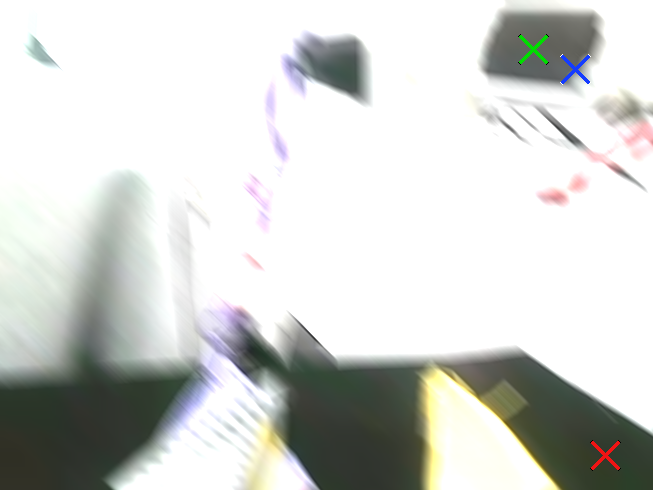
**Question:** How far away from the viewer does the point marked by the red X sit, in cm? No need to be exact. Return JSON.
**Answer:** {"value_cm": 53}

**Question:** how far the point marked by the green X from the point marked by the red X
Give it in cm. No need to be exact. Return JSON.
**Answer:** {"value_cm": 55}

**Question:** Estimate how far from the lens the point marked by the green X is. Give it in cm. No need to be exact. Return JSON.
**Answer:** {"value_cm": 16}

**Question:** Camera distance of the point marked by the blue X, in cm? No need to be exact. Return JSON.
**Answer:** {"value_cm": 15}

